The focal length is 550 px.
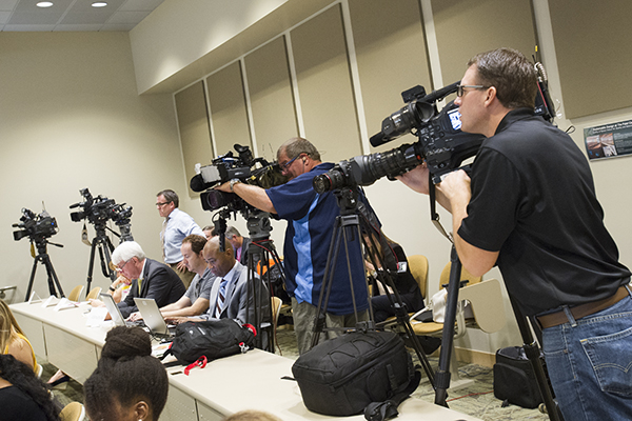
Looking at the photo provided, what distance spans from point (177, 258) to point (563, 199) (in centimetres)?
463

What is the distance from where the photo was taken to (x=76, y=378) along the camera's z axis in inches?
130

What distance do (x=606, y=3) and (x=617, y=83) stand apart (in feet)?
1.38

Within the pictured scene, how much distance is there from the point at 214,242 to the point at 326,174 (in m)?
1.20

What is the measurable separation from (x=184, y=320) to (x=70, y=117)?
4924 millimetres

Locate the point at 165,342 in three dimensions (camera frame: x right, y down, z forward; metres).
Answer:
(-0.74, 0.65, 2.69)

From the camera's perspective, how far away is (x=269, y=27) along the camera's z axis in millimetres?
5156

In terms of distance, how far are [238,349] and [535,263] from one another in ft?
4.87

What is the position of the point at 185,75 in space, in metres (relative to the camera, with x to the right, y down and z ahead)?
(-1.57, -1.64, 6.60)

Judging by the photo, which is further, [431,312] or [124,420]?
[431,312]

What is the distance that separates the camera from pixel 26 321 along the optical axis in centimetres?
456

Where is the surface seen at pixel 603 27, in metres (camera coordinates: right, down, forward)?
(1.50, -0.96, 2.85)

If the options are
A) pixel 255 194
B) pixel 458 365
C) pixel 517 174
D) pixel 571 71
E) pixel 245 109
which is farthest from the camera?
pixel 245 109

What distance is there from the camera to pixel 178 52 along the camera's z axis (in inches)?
248

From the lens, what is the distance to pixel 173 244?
5.37 m

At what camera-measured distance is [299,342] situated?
254cm

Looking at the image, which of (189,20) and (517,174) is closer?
(517,174)

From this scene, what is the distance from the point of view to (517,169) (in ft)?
3.77

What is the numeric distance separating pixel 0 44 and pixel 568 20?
6402 millimetres

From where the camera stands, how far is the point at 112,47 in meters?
7.29

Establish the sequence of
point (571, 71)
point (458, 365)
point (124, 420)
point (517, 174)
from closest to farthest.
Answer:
point (517, 174), point (124, 420), point (571, 71), point (458, 365)

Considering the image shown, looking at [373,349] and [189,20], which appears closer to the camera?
[373,349]

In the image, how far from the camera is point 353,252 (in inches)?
92.6
